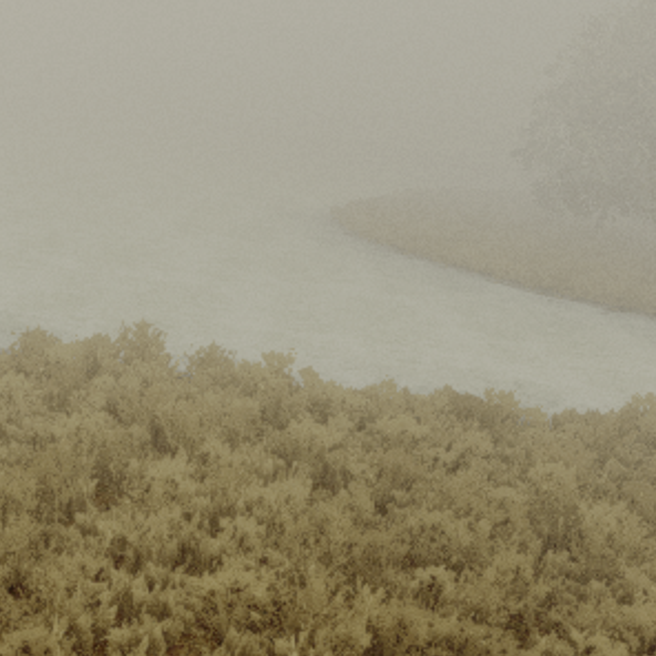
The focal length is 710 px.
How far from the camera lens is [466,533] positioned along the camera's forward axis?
6885 mm

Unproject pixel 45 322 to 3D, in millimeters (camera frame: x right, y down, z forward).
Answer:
(-5238, -123, 12645)

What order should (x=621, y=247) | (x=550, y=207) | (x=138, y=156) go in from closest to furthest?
(x=621, y=247) < (x=550, y=207) < (x=138, y=156)

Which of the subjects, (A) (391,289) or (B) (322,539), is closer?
(B) (322,539)

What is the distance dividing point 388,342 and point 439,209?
23.2 metres

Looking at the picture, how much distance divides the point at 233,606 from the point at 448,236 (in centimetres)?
2606

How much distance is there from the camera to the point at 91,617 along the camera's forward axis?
4959 mm

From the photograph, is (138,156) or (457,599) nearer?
(457,599)

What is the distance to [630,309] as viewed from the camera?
930 inches

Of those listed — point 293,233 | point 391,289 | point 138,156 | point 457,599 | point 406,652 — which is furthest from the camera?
point 138,156

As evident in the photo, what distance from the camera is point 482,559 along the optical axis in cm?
677

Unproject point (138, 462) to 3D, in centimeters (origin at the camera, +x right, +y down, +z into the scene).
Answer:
(-207, 146, 743)

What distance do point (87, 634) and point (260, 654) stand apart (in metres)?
1.29

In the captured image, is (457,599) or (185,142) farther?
(185,142)

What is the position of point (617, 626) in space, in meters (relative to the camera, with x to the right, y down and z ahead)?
(2.51, 2.64, 6.40)

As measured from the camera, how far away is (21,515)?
566 centimetres

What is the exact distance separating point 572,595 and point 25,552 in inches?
205

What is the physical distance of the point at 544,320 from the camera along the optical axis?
20494mm

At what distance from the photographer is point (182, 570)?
18.5 ft

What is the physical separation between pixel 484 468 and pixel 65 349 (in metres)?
5.81

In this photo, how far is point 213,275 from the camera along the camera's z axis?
18993 mm

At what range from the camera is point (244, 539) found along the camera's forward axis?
6.33 m
